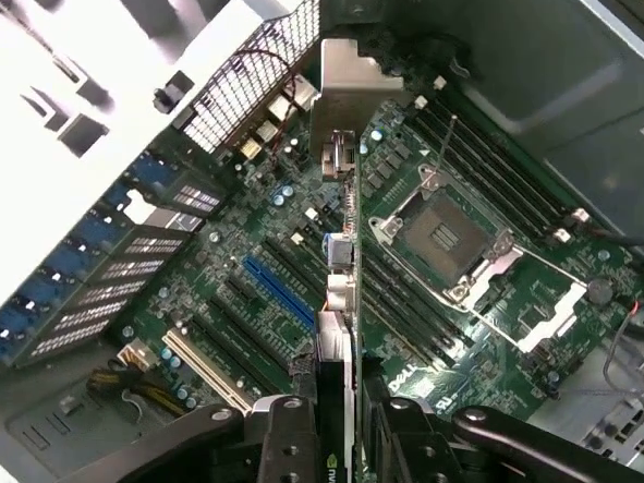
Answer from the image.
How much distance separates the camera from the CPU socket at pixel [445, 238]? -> 331 mm
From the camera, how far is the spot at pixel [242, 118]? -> 291 mm
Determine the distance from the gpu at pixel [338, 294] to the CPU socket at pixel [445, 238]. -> 197 mm
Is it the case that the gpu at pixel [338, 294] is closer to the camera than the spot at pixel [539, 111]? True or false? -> true
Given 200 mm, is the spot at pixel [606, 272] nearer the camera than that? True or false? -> false
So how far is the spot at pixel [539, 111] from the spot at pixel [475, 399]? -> 213 mm
